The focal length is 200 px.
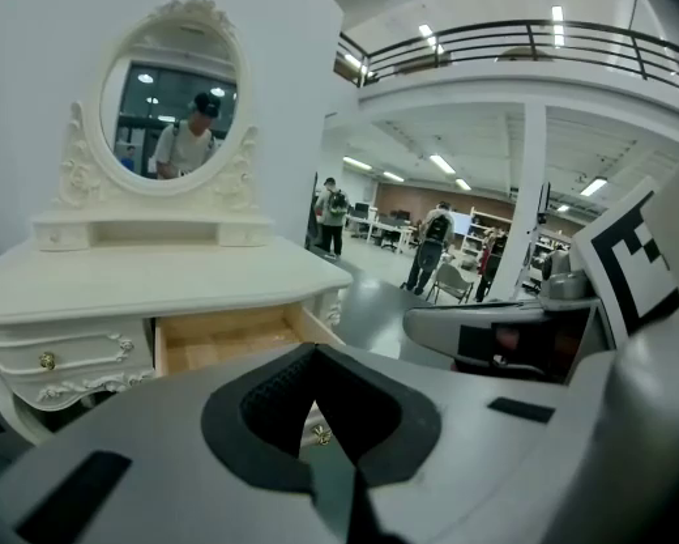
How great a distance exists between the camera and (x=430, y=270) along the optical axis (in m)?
3.04

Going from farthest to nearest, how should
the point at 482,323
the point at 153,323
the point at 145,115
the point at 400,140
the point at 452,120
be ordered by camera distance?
the point at 400,140 → the point at 452,120 → the point at 145,115 → the point at 153,323 → the point at 482,323

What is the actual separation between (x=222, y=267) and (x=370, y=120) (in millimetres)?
3452

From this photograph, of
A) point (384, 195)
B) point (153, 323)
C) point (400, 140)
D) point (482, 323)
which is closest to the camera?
point (482, 323)

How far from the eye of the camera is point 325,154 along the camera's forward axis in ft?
12.61

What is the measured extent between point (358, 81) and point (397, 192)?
322.0 centimetres

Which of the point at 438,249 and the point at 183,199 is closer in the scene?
the point at 183,199

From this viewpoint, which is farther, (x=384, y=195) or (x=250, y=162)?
(x=384, y=195)

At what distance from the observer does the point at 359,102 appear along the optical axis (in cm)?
246.3

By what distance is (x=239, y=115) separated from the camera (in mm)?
486

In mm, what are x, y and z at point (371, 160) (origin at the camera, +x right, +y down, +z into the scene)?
(868, -2772, 4490)

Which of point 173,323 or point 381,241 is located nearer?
point 173,323

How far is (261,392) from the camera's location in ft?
0.23

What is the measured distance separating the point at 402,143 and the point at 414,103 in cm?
155.0

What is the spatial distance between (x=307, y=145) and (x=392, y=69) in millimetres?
3212

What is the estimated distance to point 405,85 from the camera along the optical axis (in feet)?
6.36

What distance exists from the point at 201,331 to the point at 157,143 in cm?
58.6

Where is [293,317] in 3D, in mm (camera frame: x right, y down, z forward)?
(-116, 117, 492)

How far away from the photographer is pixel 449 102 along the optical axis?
1.77 metres

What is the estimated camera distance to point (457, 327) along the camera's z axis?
11.1cm

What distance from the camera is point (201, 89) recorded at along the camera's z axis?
383 millimetres

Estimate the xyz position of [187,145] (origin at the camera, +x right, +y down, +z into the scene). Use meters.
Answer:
(-0.479, -0.396, 0.437)

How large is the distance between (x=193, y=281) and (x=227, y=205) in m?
0.38
